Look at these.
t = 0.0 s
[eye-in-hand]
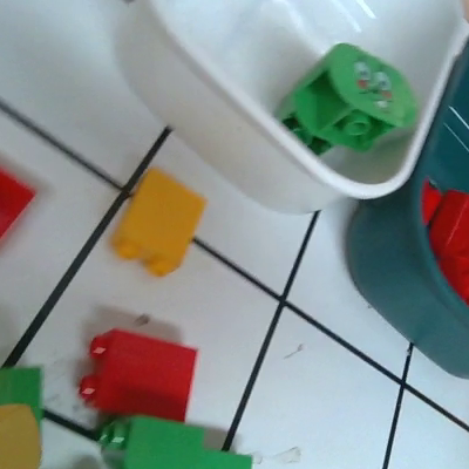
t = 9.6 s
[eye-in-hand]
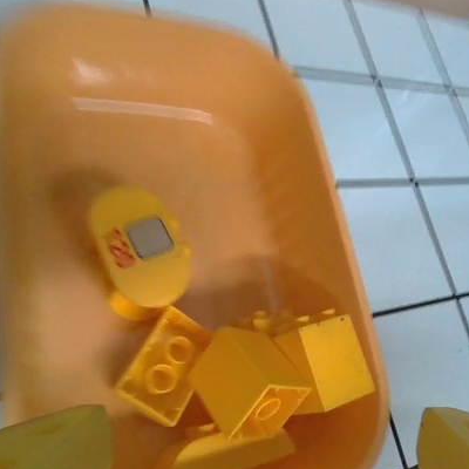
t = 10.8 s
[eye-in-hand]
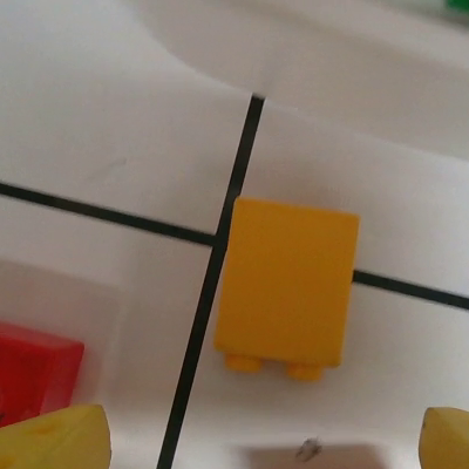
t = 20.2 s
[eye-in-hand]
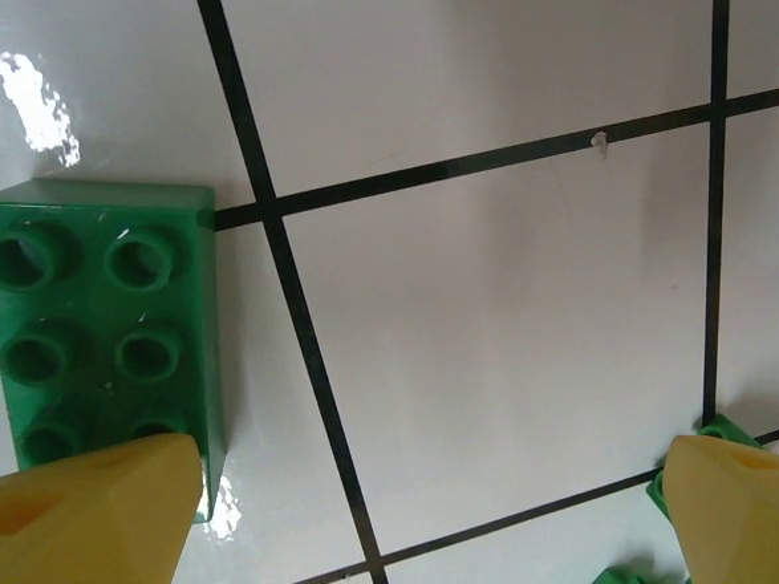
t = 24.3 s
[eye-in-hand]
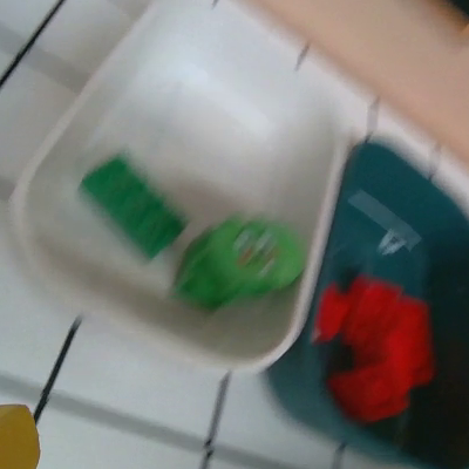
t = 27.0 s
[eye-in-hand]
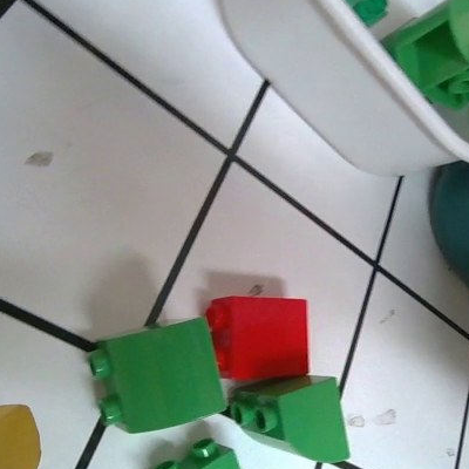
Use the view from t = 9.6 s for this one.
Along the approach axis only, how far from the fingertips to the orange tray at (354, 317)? 128 millimeters.
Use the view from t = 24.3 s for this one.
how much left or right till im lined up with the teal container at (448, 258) 174 millimeters right.
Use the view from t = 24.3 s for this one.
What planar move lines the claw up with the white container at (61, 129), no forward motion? 99 millimeters left, 29 millimeters up.
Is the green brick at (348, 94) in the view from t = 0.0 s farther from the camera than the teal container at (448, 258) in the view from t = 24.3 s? No.
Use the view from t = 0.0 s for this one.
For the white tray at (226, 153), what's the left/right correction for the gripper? 18 millimeters left.
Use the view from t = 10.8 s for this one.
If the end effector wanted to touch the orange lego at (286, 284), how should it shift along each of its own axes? 5 millimeters right, 17 millimeters up, 31 millimeters forward.
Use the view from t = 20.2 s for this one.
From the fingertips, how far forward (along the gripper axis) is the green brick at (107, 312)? 6 millimeters.
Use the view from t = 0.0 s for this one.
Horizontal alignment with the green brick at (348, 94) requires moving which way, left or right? Right.
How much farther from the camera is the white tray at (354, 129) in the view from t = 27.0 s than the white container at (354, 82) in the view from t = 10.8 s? 123 millimeters.
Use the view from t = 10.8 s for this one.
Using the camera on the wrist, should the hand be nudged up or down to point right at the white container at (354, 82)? Up.
